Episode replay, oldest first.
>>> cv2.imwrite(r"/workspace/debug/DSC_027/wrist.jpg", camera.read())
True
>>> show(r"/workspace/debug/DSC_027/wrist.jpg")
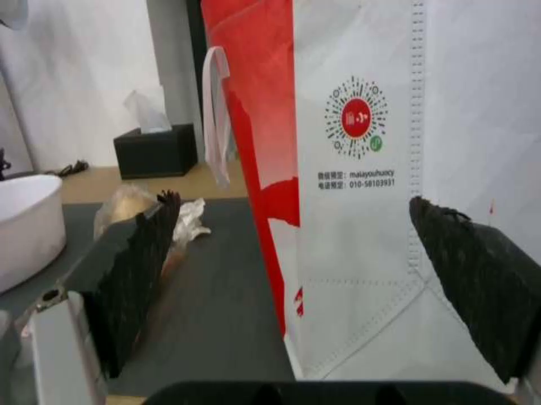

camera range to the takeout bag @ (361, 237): 219 millimeters
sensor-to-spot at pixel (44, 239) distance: 470 millimeters
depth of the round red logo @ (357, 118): 205 millimeters
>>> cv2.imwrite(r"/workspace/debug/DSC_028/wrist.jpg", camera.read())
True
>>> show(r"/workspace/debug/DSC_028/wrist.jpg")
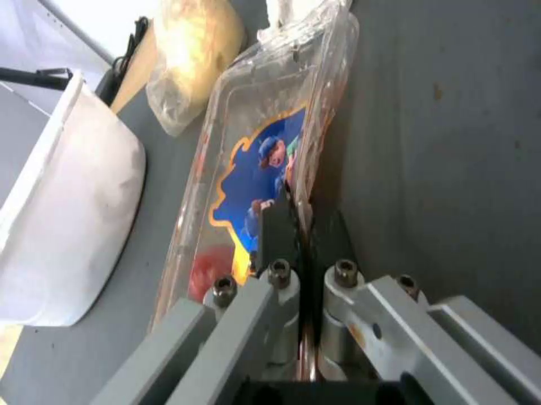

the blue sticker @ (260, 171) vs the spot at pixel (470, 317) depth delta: 88 millimeters
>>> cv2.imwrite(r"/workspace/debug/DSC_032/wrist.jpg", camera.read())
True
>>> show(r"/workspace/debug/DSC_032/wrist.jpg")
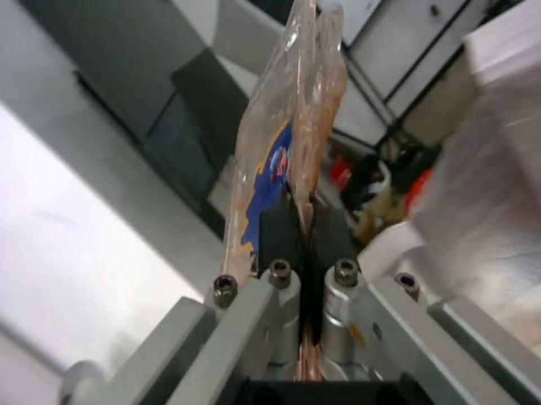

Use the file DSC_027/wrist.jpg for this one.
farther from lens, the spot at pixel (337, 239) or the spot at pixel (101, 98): the spot at pixel (101, 98)
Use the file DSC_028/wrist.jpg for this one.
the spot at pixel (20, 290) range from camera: 245 millimeters
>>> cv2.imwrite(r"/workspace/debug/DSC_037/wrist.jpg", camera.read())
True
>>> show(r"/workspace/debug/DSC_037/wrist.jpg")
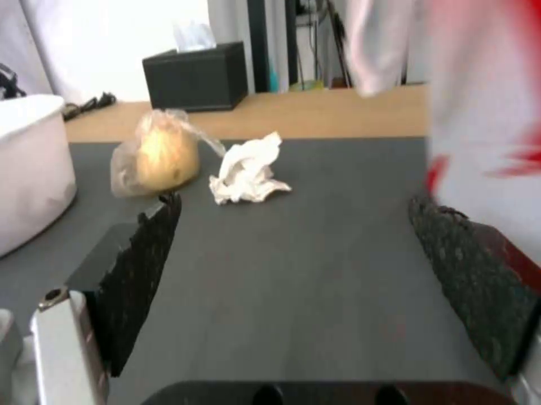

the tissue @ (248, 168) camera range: 322 millimeters
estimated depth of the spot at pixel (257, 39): 772 millimeters
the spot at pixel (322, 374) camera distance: 176 millimeters
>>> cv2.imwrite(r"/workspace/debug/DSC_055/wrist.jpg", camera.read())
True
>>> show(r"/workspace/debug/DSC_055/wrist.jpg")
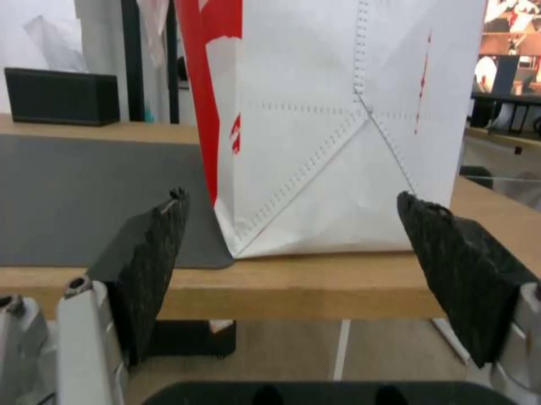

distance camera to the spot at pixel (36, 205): 294 millimeters
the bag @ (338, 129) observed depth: 211 millimeters
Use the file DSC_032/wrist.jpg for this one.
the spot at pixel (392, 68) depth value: 2599 millimeters
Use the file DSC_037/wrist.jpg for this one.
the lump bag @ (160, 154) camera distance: 341 millimeters
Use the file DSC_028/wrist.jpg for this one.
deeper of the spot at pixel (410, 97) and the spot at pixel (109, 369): the spot at pixel (109, 369)
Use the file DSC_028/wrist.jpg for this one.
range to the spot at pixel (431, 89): 136 millimeters
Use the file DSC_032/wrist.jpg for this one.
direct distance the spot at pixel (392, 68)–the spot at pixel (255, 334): 2949 millimeters
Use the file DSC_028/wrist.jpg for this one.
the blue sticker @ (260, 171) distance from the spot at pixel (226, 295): 79 millimeters
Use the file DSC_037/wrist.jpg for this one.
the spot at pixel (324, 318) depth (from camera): 208 millimeters
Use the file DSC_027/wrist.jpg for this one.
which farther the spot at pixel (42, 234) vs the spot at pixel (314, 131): the spot at pixel (42, 234)
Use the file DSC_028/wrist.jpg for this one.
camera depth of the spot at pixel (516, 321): 87 millimeters
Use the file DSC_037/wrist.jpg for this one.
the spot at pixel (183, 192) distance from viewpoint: 361 millimeters
